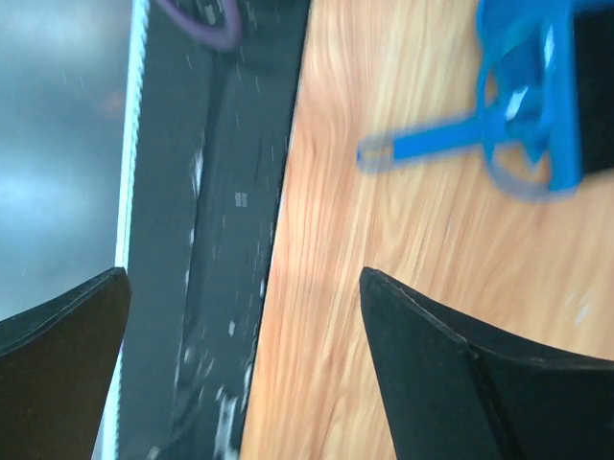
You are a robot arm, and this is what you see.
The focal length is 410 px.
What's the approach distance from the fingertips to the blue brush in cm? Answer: 14.0
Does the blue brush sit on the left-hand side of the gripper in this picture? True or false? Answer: False
